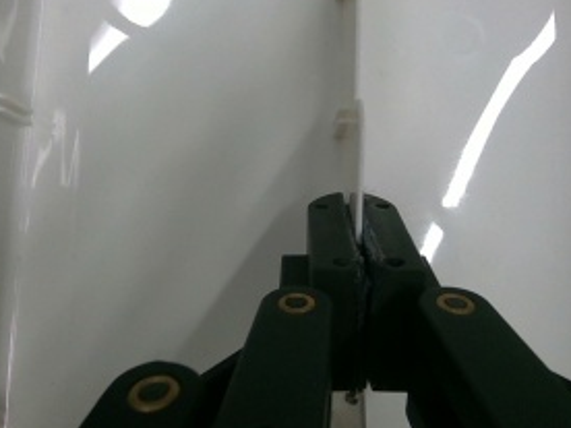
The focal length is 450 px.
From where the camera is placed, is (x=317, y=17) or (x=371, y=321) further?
(x=317, y=17)

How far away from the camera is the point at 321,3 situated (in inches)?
6.96

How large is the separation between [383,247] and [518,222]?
0.112 metres

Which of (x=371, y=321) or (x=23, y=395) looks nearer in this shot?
(x=371, y=321)

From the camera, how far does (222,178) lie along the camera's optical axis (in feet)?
0.570

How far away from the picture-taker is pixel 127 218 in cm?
17.3

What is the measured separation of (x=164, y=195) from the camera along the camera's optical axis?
173 millimetres

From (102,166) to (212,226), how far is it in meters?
0.048

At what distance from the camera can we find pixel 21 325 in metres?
0.170

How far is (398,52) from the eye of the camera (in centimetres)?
17.6

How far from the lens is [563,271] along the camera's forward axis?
172mm

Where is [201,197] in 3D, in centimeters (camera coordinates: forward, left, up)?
(17.3, 3.2, 0.6)

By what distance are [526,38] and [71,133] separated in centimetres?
18.6

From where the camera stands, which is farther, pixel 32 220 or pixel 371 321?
pixel 32 220

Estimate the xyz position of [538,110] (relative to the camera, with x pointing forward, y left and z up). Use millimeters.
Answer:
(176, -103, 42)

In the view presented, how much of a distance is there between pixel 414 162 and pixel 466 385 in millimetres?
128

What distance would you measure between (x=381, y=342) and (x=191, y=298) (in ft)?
0.341

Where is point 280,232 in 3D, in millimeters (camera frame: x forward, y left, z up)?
(172, 2, -7)

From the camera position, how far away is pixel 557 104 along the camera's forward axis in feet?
0.577

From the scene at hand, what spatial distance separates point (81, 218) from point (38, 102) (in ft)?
0.158

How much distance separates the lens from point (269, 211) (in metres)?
0.173
